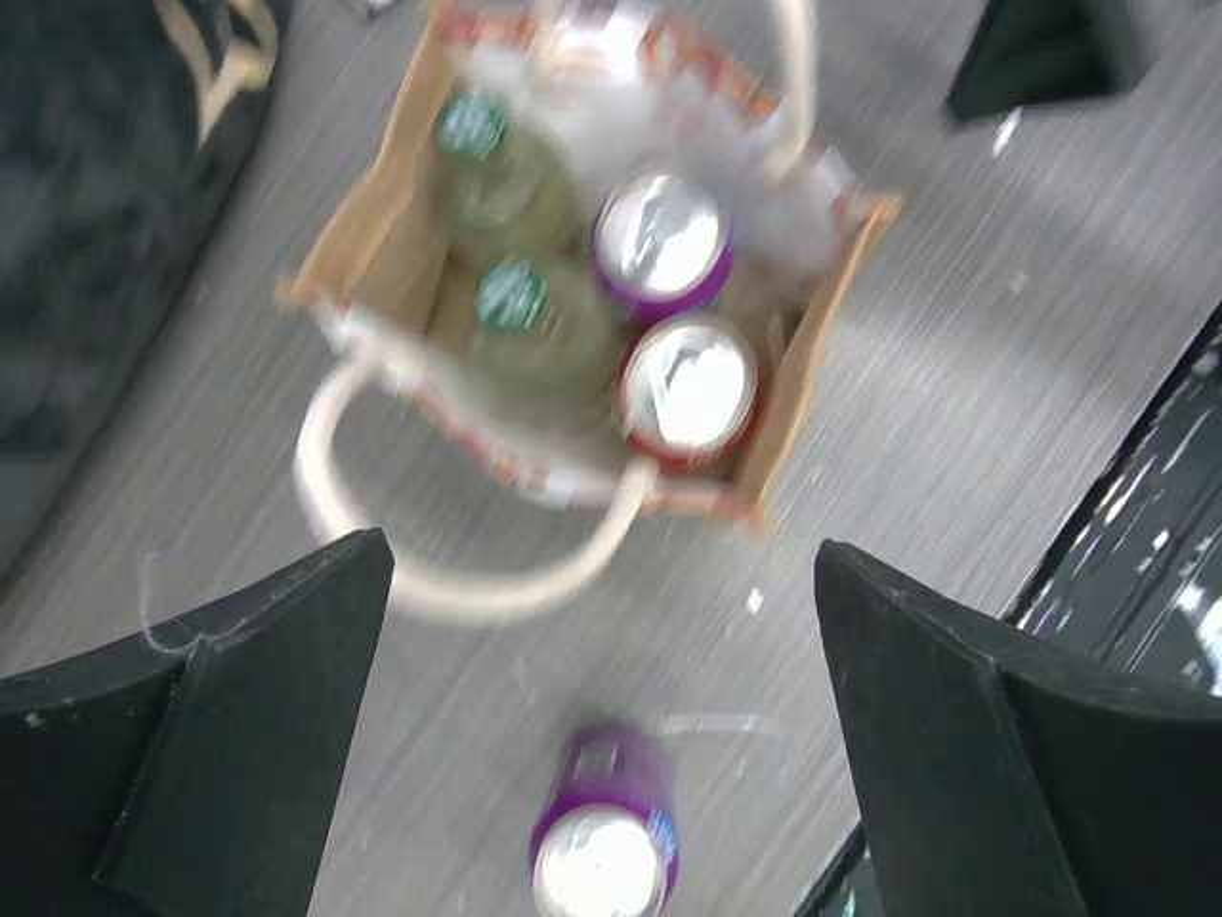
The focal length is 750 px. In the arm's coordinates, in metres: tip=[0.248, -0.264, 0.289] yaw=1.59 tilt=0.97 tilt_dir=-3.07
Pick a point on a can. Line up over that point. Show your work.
Can: pixel (604, 841)
Where the gripper would land: (628, 537)
Offset right in the image ≈ -0.012 m
Offset up in the image ≈ -0.126 m
Image right, in the arm's axes = (cos(yaw), sin(yaw)) = (cos(1.59), sin(1.59)) = (-0.019, 1.000)
Image up, in the arm's axes = (-sin(yaw), cos(yaw)) = (-1.000, -0.019)
Move = offset right * image right + offset up * image up = -0.012 * (-0.019, 1.000) + (-0.126) * (-1.000, -0.019) = (0.126, -0.010) m
New position = tip + move = (0.248, -0.264) + (0.126, -0.010) = (0.374, -0.274) m
Length of the move = sqrt(0.126^2 + (-0.010)^2) = 0.126 m
Already lined up (within 0.02 m)? 0.126 >= 0.02, so no
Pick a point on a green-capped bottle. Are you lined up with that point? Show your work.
Green-capped bottle: pixel (506, 195)
Where the gripper would land: (628, 537)
Offset right in the image ≈ -0.052 m
Offset up in the image ≈ 0.138 m
Image right, in the arm's axes = (cos(yaw), sin(yaw)) = (cos(1.59), sin(1.59)) = (-0.019, 1.000)
Image up, in the arm's axes = (-sin(yaw), cos(yaw)) = (-1.000, -0.019)
Move = offset right * image right + offset up * image up = -0.052 * (-0.019, 1.000) + 0.138 * (-1.000, -0.019) = (-0.137, -0.055) m
New position = tip + move = (0.248, -0.264) + (-0.137, -0.055) = (0.111, -0.319) m
Length of the move = sqrt((-0.137)^2 + (-0.055)^2) = 0.148 m
Lined up (within 0.02 m)? 0.148 >= 0.02, so no
